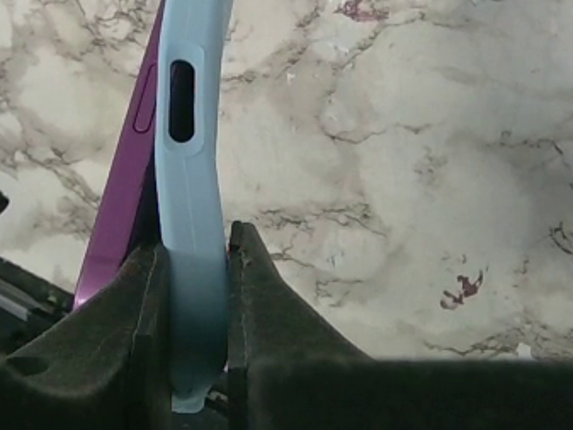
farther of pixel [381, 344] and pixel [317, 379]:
Pixel [381, 344].
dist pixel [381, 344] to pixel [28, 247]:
310 millimeters.
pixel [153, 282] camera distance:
107 millimeters.
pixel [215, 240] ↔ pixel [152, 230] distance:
22 millimeters.
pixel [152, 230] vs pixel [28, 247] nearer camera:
Pixel [152, 230].
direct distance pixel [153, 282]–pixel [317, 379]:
76 millimeters.
